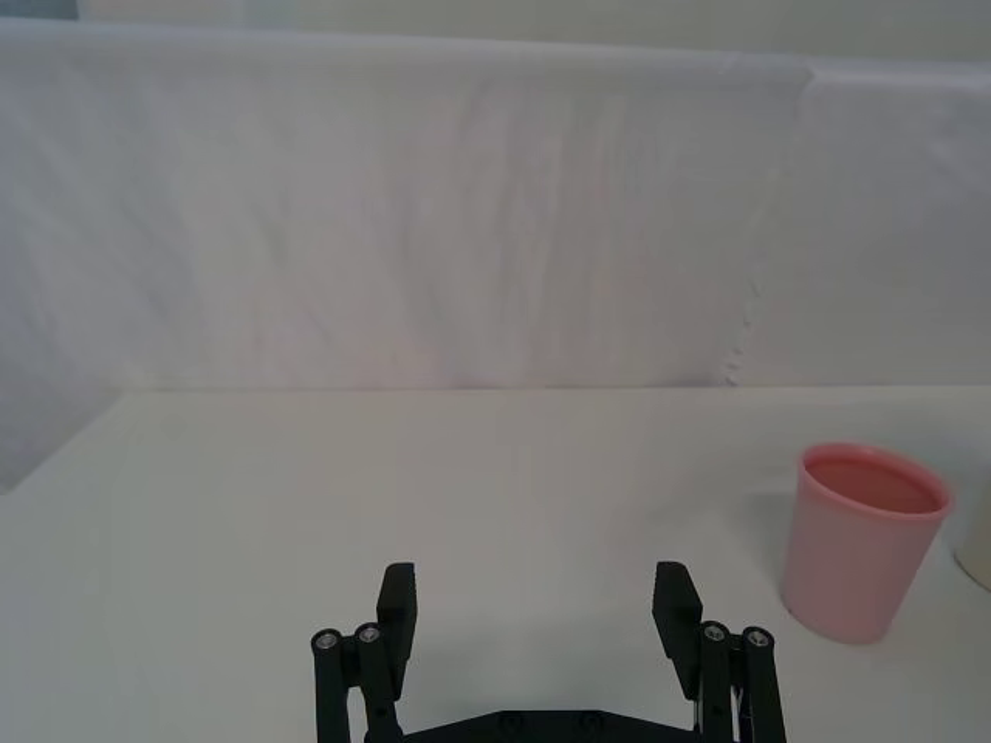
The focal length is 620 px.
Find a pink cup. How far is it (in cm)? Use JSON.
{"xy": [860, 544], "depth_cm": 30.5}
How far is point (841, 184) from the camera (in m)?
0.559
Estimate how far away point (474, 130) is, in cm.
50.9
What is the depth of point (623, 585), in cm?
36.9
